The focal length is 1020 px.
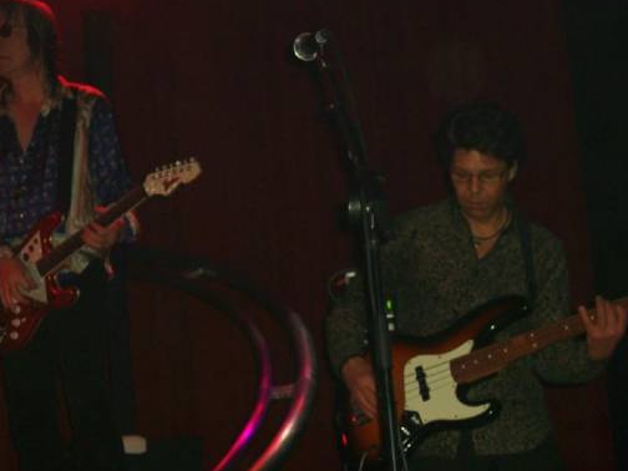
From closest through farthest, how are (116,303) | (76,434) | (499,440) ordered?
(499,440), (76,434), (116,303)

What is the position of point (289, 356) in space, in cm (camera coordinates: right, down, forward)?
(-11, 56, 473)

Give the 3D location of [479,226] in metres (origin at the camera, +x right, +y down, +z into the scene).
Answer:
(0.52, -0.03, 3.20)

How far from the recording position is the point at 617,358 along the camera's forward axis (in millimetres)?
4262

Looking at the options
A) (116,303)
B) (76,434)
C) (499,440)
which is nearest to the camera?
(499,440)

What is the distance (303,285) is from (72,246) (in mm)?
1412

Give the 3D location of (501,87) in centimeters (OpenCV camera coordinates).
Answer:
(88, -69, 477)

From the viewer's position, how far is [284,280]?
473 centimetres

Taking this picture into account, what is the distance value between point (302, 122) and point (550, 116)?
1156 mm

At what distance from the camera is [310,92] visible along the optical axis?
4777 mm

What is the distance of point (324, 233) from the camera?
4770mm

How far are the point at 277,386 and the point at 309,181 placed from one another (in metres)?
0.96

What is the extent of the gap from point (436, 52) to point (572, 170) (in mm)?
835

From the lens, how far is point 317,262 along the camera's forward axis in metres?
4.76

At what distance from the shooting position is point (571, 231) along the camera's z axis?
4.75 metres

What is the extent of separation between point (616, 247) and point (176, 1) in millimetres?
2259

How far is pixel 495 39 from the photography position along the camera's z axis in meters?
4.76

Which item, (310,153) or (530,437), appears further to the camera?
(310,153)

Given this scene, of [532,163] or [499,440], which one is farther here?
[532,163]

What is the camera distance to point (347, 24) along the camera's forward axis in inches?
187

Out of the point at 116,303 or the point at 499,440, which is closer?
the point at 499,440

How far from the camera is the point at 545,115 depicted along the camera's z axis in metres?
4.75

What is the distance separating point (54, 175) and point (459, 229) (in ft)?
4.97
